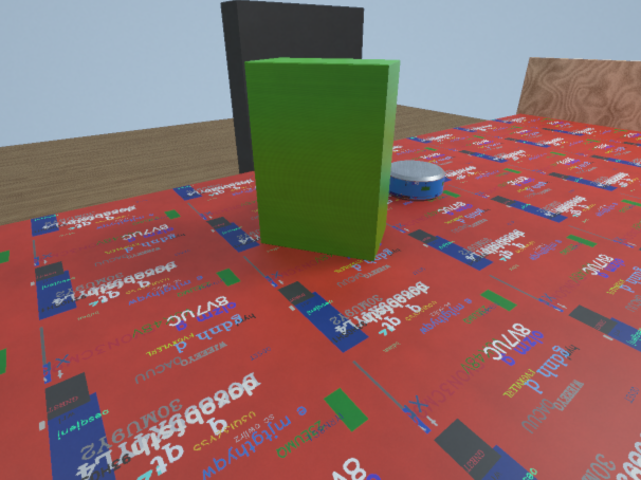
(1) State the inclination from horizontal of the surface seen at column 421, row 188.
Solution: 90 deg
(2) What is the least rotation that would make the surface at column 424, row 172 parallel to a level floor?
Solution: 1 deg
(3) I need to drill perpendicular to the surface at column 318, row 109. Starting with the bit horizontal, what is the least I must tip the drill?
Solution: 0 deg
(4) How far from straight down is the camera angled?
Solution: 60 deg
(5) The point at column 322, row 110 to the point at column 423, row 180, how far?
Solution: 22.1 centimeters
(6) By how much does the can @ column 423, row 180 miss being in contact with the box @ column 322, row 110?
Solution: 9.0 centimeters
